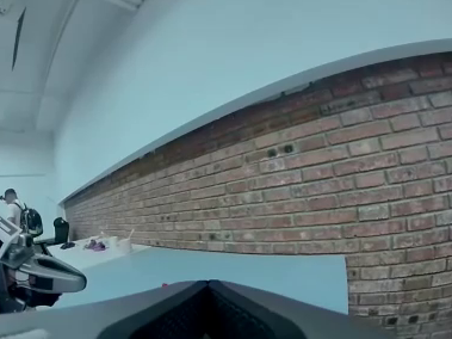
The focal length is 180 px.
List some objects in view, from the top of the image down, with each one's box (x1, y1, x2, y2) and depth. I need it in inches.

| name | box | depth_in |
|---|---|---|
| black office chair | [54, 217, 69, 245] | 92.8 |
| white cup | [117, 239, 132, 254] | 43.9 |

